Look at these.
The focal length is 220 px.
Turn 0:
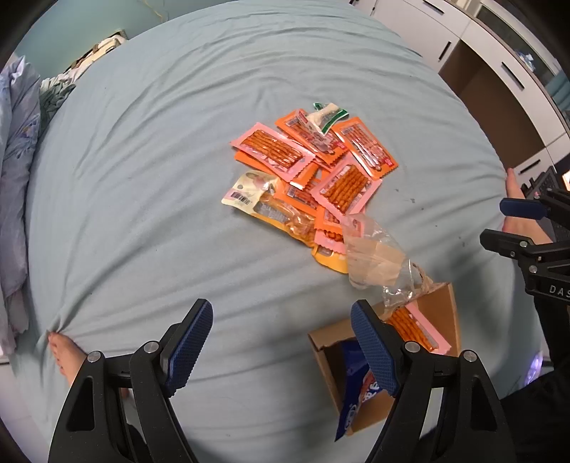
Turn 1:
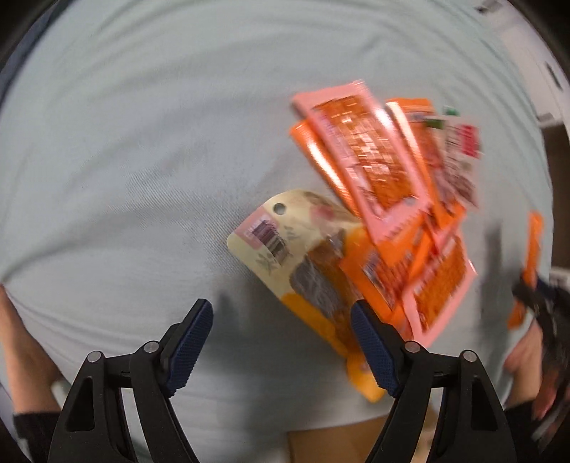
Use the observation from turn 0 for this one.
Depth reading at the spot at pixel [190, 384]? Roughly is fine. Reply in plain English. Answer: Roughly 23 centimetres.
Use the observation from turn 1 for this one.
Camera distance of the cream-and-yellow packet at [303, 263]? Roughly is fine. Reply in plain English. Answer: 12 centimetres from the camera.
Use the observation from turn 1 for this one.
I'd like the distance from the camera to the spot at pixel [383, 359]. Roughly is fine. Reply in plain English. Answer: The depth is 7 centimetres.
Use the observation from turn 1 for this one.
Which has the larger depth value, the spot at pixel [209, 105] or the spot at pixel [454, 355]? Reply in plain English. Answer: That would be the spot at pixel [454, 355].
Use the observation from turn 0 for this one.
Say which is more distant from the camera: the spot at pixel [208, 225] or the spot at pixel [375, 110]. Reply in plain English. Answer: That's the spot at pixel [375, 110].
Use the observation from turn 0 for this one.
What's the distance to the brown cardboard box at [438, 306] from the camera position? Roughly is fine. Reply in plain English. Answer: The brown cardboard box at [438, 306] sits about 21 centimetres away.
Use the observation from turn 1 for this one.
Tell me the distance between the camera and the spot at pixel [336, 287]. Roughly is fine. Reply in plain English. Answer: 12 centimetres, roughly.
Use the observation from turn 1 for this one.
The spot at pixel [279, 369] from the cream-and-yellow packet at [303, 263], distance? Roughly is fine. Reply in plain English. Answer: About 7 centimetres apart.
